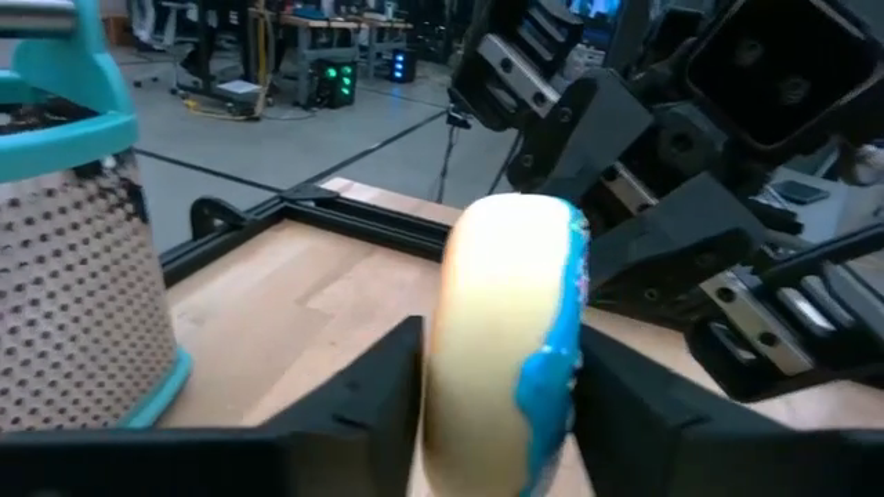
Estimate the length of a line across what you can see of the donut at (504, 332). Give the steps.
True size ≈ 2.9 cm
Edges: (426, 340), (581, 352)
Size in pixels = √((581 - 426)² + (352 - 340)²) = 155 px
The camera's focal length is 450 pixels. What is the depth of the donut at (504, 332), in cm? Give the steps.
Depth = focal length × true size / size in pixels = 450 × 2.9 / 155 = 8.4 cm
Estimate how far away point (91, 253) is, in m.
0.22
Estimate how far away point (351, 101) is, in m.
4.94
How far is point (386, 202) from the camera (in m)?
0.67
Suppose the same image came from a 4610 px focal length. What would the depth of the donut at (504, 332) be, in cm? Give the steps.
Depth = focal length × true size / size in pixels = 4610 × 2.9 / 155 = 86.3 cm
